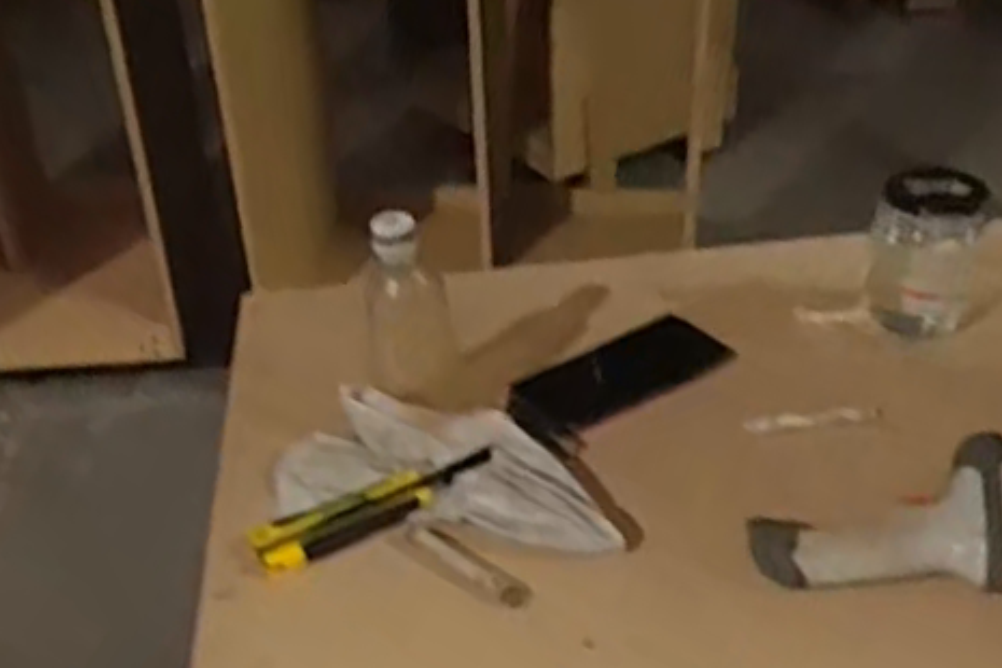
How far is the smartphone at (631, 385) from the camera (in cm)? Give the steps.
Edges: (519, 425), (716, 338)
Physical size across the line of sight ≈ 16.5 cm
Apparent size = sqrt((716 - 519)^2 + (425 - 338)^2) = 215 px
Focal length ≈ 1210 px
Distance from the camera = focal length * physical size / apparent size = 1210 * 16.5 / 215 = 92.9 cm
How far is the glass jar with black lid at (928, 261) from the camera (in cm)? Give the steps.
Edges: (945, 165), (904, 337)
Physical size across the line of sight ≈ 13.4 cm
Apparent size = sqrt((945 - 904)^2 + (337 - 165)^2) = 177 px
Distance from the camera = focal length * physical size / apparent size = 1210 * 13.4 / 177 = 91.6 cm
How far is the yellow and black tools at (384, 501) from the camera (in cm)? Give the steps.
Edges: (251, 548), (491, 458)
Physical size across the line of sight ≈ 17.2 cm
Apparent size = sqrt((491 - 251)^2 + (548 - 458)^2) = 256 px
Distance from the camera = focal length * physical size / apparent size = 1210 * 17.2 / 256 = 81.3 cm
